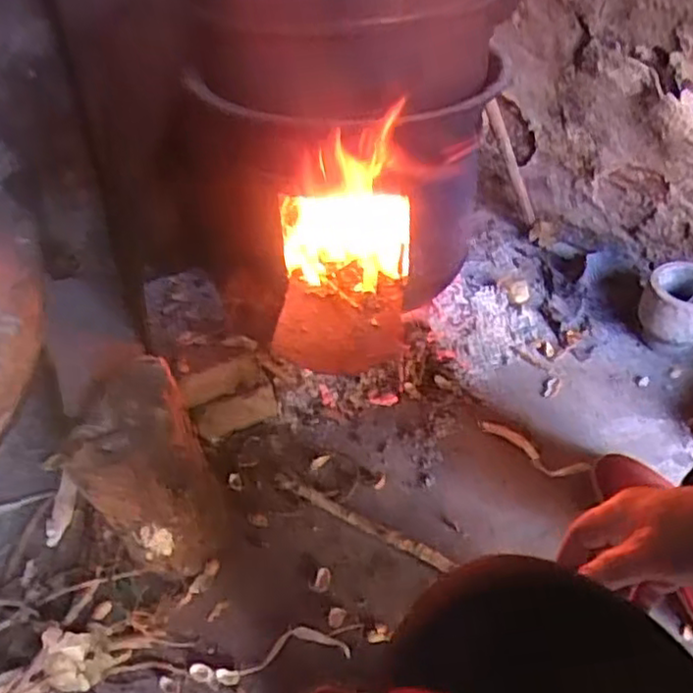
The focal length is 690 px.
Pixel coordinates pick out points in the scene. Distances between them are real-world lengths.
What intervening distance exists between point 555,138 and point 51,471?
34.67 inches

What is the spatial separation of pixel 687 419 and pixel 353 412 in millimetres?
456

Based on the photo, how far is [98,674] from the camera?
0.707 metres

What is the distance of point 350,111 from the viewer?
819 mm

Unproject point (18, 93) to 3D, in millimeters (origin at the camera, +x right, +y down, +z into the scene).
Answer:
(-465, -358, 973)

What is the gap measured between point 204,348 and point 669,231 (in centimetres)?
72.7

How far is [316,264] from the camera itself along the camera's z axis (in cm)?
87.9

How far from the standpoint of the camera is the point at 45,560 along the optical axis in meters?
0.808

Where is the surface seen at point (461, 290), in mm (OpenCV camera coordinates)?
(178, -87, 1062)

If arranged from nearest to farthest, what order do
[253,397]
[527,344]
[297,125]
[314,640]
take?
[297,125], [314,640], [253,397], [527,344]

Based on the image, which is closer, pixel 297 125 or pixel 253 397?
pixel 297 125

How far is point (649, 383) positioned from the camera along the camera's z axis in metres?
0.986

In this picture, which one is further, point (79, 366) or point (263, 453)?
point (263, 453)

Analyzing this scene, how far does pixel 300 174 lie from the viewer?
0.709 m

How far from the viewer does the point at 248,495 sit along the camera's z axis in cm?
86.5

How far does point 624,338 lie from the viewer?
1.062m

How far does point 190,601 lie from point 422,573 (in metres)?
0.266

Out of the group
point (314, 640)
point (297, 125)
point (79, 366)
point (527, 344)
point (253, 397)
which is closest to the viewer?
point (297, 125)

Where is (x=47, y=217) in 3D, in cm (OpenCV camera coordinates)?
(-49.4, -21.3, 113.5)

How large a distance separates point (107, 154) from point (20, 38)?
275 mm

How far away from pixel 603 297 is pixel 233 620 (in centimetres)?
74.1

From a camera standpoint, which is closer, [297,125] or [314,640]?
[297,125]

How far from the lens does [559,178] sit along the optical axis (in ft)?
3.719
